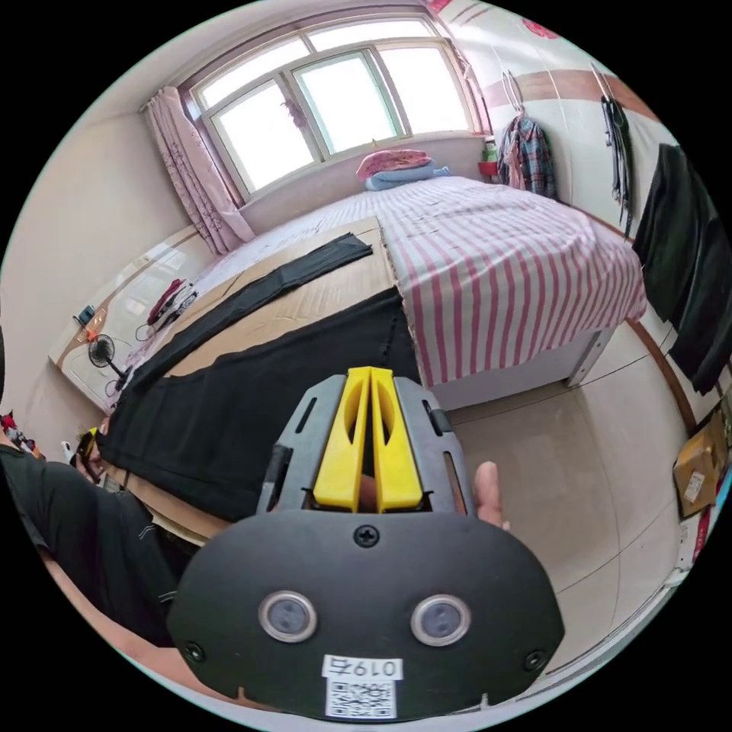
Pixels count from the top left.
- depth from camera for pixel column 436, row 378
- Pixel column 436, row 378 has a depth from the camera of 52.3cm.
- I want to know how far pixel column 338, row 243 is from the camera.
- Pixel column 338, row 243 sits 58.1cm from the camera.
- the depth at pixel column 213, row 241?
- From the viewpoint of this photo, pixel column 213, row 241 is 181.7cm away.
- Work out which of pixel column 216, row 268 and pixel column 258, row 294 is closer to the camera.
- Between pixel column 216, row 268 and pixel column 258, row 294, the one more in the foreground is pixel column 258, row 294.
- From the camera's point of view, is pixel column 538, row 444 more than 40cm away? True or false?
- True
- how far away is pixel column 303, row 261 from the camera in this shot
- The distance between the lens and pixel column 303, row 261 is 57.1cm.
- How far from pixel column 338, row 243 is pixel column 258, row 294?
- Between pixel column 258, row 294 and pixel column 338, row 243, the distance is 28.4cm.
